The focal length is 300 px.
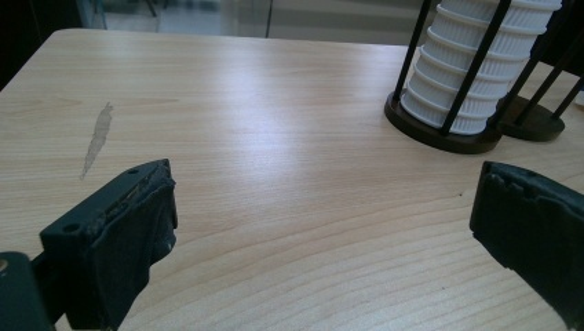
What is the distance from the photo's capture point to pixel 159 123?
0.740 ft

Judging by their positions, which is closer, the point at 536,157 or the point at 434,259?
the point at 434,259

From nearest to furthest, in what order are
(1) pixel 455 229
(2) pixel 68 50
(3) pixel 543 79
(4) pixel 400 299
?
(4) pixel 400 299
(1) pixel 455 229
(2) pixel 68 50
(3) pixel 543 79

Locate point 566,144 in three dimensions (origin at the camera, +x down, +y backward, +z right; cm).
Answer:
(-2.2, -30.1, 27.9)

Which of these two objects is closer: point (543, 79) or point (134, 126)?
point (134, 126)

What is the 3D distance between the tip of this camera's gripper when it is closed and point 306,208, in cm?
6.6

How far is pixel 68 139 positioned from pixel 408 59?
0.278m

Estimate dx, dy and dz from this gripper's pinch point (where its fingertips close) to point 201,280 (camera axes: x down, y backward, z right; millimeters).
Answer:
(44, -19, -50)

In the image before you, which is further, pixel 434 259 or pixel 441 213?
pixel 441 213

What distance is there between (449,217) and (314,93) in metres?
0.180

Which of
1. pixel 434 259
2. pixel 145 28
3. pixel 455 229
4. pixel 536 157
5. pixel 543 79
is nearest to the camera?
pixel 434 259

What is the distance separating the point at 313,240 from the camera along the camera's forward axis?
159 millimetres

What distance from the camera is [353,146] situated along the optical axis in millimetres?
238

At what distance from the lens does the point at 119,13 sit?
8.867 feet

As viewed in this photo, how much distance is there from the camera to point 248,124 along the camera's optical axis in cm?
24.1

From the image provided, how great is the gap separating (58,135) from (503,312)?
0.277 m

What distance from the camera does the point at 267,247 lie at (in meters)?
0.151

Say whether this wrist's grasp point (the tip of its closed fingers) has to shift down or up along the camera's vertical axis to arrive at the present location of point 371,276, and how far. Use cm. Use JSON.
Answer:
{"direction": "down", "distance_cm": 4.7}

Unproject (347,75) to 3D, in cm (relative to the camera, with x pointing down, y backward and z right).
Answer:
(-11.1, -36.7, 6.8)

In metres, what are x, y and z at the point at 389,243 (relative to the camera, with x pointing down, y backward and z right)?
(0.043, -0.165, 0.054)

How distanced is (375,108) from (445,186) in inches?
4.61

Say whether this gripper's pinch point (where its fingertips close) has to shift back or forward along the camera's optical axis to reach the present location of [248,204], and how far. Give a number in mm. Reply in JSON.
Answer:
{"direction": "forward", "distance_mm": 59}

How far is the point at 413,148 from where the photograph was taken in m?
0.250

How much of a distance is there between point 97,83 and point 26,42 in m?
0.998

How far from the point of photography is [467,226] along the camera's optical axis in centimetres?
18.4

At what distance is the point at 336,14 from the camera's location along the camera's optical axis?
1534 mm

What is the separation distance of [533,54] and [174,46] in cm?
36.2
